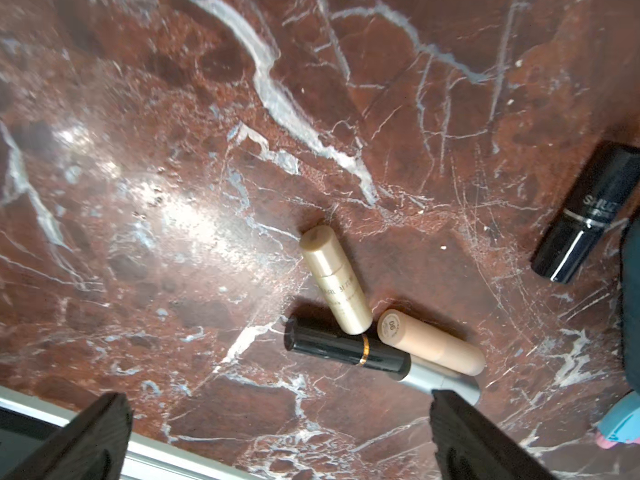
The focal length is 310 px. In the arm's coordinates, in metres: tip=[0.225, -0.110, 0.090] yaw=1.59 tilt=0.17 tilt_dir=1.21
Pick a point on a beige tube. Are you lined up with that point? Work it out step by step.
Beige tube: at (327, 261)
Spot straight below the gripper: (252, 248)
Offset right in the picture ≈ 0.035 m
Offset up in the picture ≈ 0.002 m
Picture right, in the arm's axes = (cos(yaw), sin(yaw)) = (cos(1.59), sin(1.59)) = (-0.019, 1.000)
Picture up, in the arm's axes = (-sin(yaw), cos(yaw)) = (-1.000, -0.019)
Move = offset right · picture right + offset up · picture up = 0.035 · (-0.019, 1.000) + 0.002 · (-1.000, -0.019) = (-0.003, 0.035) m
Target = tip + move = (0.225, -0.110) + (-0.003, 0.035) = (0.222, -0.075) m
Distance to move = √((-0.003)² + 0.035²) = 0.035 m
Lined up (within 0.02 m)? 0.035 ≥ 0.02, so no
